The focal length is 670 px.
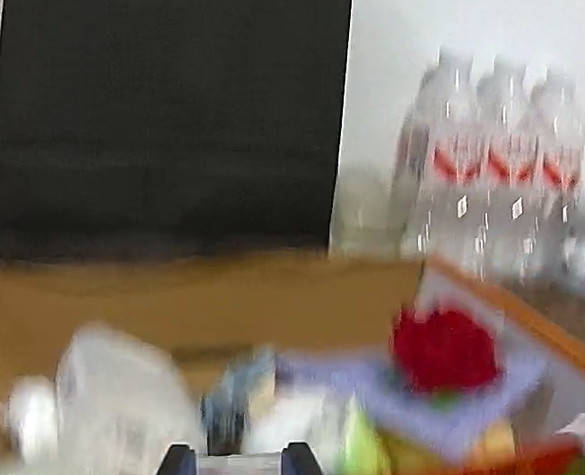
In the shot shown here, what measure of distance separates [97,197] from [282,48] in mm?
173

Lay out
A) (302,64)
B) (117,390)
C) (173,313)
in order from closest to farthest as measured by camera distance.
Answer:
1. (117,390)
2. (173,313)
3. (302,64)

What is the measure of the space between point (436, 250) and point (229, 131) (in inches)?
10.22

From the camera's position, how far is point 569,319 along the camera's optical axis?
602 millimetres

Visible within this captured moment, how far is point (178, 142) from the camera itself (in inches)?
18.91

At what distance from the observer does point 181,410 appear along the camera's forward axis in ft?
1.009

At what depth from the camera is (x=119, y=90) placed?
0.460m

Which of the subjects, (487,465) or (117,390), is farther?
(117,390)

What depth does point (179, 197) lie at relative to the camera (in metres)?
0.491

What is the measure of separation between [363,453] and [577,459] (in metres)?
0.102

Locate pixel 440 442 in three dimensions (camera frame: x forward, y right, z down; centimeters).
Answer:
(27.8, 6.6, 8.8)

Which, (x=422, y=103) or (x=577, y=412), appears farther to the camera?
(x=422, y=103)

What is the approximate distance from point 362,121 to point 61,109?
0.971ft

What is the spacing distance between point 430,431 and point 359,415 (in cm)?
3.3

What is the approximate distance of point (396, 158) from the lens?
0.653 metres

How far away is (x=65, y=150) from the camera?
457 millimetres

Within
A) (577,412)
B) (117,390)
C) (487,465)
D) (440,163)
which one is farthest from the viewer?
(440,163)

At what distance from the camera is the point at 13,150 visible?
1.454 feet

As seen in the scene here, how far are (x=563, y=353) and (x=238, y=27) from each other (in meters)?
0.311

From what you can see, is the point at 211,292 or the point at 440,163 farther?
the point at 440,163

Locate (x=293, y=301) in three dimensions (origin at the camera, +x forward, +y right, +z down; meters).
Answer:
(0.457, 0.001, 0.044)

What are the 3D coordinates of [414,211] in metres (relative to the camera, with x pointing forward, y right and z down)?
(0.621, 0.113, -0.025)

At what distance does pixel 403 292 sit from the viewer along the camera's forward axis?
490 millimetres
